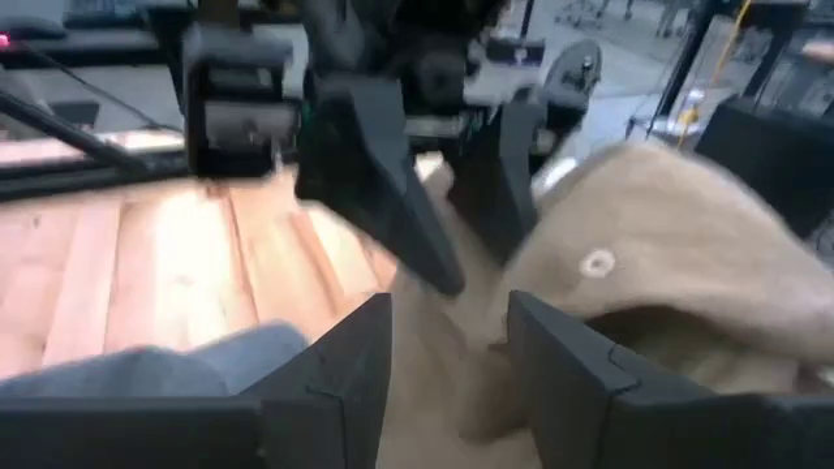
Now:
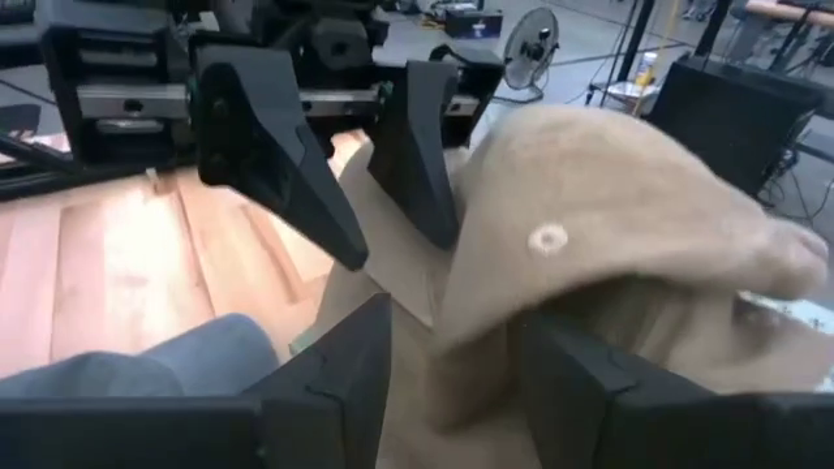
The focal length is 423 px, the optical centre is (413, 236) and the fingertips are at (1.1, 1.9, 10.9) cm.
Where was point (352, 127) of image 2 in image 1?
[430, 149]
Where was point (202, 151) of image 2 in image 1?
[302, 171]
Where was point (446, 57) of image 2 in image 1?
[532, 98]
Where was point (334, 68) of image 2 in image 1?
[432, 101]
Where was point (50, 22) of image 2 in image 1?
[200, 52]
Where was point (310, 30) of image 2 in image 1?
[416, 64]
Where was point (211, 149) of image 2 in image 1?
[314, 171]
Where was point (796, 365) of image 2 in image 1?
out of view
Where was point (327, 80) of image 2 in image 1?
[418, 107]
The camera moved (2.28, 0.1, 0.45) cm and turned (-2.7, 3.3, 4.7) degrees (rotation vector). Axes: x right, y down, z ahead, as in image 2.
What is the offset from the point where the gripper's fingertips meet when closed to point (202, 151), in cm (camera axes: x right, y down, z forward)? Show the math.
Match in image 1: (302, 171)
Lens distortion: small
Without the rotation = (302, 171) rotated by (2.7, -3.3, -4.7) degrees = (269, 160)
Parallax in x = 269 - 202 = 67 px
Pixels from centre = 269 - 413 = -144 px
Depth = (focal length × move right - pixels from centre × move ahead) / parallax = (423 × 2.28 - (-144) × 0.45) / 67 = (964.44 - (-64.8)) / 67 = 1029.24 / 67 = 15.4 cm
Right of the camera = (x - centre x) × depth / focal length = (202 - 413) × 15.4 / 423 = -7.7 cm
Down from the camera = (y - centre y) × depth / focal length = (151 - 236) × 15.4 / 423 = -3.1 cm
Offset = (right, down, depth) - fingertips = (-7.7, -3.1, 15.4) - (1.1, 1.9, 10.9) = (-8.8, -5.0, 4.5) cm
If I closed now, would that point be between the fingertips? no
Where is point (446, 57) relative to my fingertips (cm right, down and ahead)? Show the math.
Match in image 1: (532, 98)
Lens distortion: small
Without the rotation = (532, 98) rotated by (2.7, -3.3, -4.7) degrees = (495, 69)
Parallax in x = 495 - 446 = 49 px
Pixels from centre = 495 - 413 = 82 px
Depth = (focal length × move right - pixels from centre × move ahead) / parallax = (423 × 2.28 - 82 × 0.45) / 49 = (964.44 - 36.9) / 49 = 927.54 / 49 = 18.9 cm
Right of the camera = (x - centre x) × depth / focal length = (446 - 413) × 18.9 / 423 = 1.5 cm
Down from the camera = (y - centre y) × depth / focal length = (57 - 236) × 18.9 / 423 = -8.0 cm
Offset = (right, down, depth) - fingertips = (1.5, -8.0, 18.9) - (1.1, 1.9, 10.9) = (0.4, -9.9, 8.0) cm
If I closed now, would that point be between the fingertips? no
